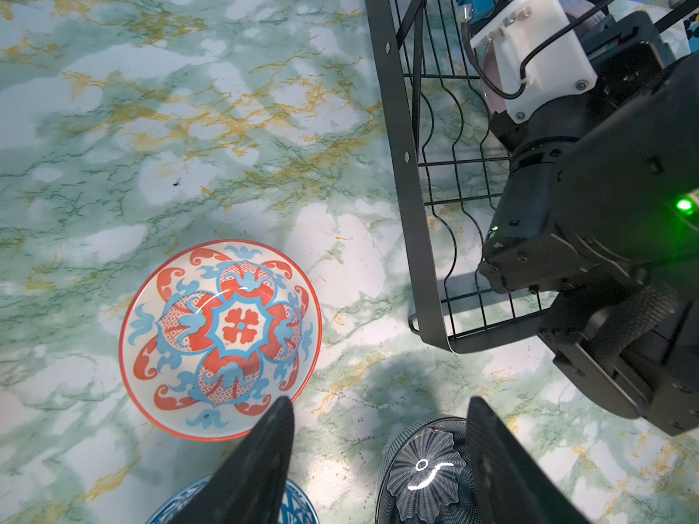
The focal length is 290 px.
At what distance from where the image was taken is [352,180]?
0.964 feet

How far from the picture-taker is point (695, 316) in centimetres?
12.9

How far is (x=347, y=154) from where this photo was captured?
29.5 centimetres

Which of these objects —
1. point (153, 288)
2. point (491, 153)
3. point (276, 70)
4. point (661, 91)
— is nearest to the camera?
point (661, 91)

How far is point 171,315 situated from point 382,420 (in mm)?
200

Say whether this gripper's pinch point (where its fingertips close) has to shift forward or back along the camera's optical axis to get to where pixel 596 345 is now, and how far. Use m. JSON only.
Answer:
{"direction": "forward", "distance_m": 0.045}

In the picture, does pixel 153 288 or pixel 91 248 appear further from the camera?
pixel 91 248

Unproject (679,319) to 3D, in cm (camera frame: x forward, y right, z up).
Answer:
(13.2, 16.2, -2.7)

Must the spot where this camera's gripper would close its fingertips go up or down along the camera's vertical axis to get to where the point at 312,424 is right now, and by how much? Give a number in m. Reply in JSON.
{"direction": "down", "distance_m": 0.088}

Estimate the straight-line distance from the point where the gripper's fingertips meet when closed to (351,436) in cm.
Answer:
20.4

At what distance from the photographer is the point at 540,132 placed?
0.552 ft

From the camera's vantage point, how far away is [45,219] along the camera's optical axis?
24.3cm

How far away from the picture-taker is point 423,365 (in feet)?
0.97

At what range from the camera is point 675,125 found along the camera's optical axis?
0.08m

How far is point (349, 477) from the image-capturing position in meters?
0.27

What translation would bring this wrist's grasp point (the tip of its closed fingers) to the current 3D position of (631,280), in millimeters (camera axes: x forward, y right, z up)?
(20, 114, 38)

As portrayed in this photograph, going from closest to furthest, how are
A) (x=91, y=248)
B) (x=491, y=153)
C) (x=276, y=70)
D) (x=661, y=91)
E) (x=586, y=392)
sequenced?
(x=661, y=91) < (x=586, y=392) < (x=91, y=248) < (x=276, y=70) < (x=491, y=153)

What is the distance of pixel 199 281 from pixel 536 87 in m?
0.27

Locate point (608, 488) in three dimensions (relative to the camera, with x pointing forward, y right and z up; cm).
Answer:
(32.8, 30.2, -24.7)

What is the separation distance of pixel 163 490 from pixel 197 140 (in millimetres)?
263

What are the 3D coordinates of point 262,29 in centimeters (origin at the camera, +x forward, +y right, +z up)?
(28.5, -8.4, 21.4)

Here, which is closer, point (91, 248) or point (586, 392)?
point (586, 392)

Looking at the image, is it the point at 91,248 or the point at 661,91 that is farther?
the point at 91,248

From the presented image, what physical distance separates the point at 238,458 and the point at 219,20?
1.122ft

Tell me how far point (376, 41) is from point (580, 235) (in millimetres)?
258

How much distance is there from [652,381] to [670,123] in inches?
4.80

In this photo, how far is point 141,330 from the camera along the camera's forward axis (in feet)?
0.68
